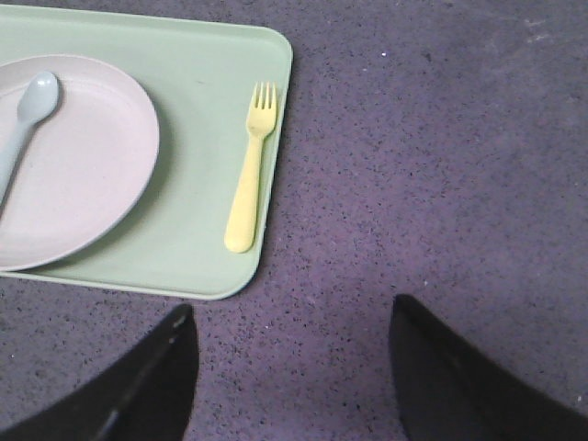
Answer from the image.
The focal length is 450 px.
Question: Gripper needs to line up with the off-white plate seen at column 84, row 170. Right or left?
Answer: left

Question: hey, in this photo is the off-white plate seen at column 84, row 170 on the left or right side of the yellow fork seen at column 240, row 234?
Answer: left

